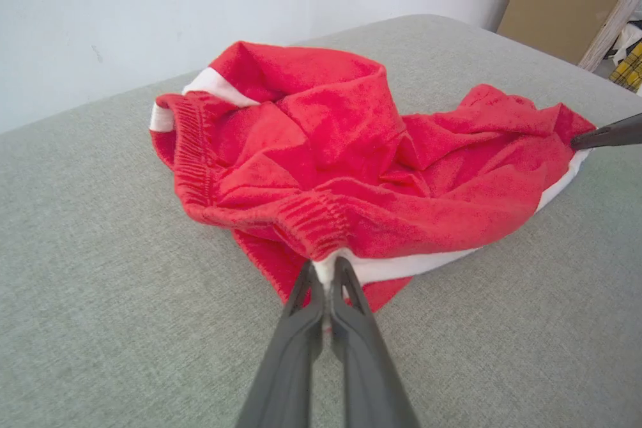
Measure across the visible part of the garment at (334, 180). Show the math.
Actual span: about 24.2 cm
Edges: (152, 138), (521, 224)
Span in pixels = sqrt((521 - 152)^2 + (224 - 138)^2) = 379 px
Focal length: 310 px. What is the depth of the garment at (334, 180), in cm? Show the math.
Distance from the camera = focal length * actual span / span in pixels = 310 * 24.2 / 379 = 19.8 cm
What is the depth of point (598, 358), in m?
0.170
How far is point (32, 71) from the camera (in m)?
0.337
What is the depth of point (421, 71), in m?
0.357
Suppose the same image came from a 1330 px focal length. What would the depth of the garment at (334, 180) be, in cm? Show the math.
Distance from the camera = focal length * actual span / span in pixels = 1330 * 24.2 / 379 = 84.9 cm
